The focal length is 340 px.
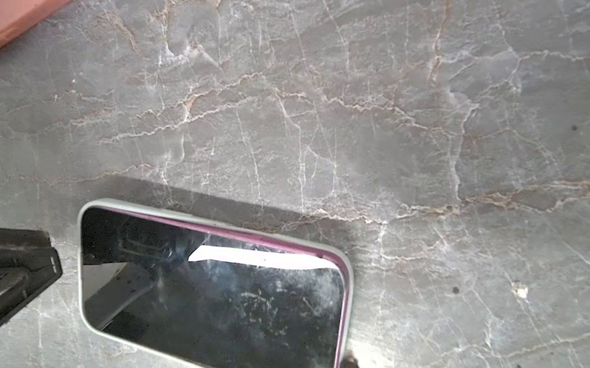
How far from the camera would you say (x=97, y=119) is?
198 mm

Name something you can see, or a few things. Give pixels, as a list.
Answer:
- dark glass screen (212,303)

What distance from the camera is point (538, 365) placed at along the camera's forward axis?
0.146 meters

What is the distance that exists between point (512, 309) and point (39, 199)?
0.869 feet

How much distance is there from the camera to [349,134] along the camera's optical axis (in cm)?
16.1

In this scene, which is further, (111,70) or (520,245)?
(111,70)

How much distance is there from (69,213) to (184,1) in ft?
0.443

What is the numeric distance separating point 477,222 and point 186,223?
0.138 metres

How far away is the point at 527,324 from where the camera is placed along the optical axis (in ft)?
0.481

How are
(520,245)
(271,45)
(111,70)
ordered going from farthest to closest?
(111,70)
(271,45)
(520,245)

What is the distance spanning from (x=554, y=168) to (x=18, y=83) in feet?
0.952

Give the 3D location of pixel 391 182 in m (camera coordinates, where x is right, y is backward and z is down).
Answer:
(0.045, -0.158, 0.000)

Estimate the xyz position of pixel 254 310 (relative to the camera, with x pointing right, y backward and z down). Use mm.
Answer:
(-20, -168, 59)

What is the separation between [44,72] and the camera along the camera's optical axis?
0.674 feet

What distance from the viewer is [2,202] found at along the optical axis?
0.724 ft

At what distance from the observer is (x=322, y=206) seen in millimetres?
167

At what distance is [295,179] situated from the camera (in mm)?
169

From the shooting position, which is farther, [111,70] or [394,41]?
[111,70]
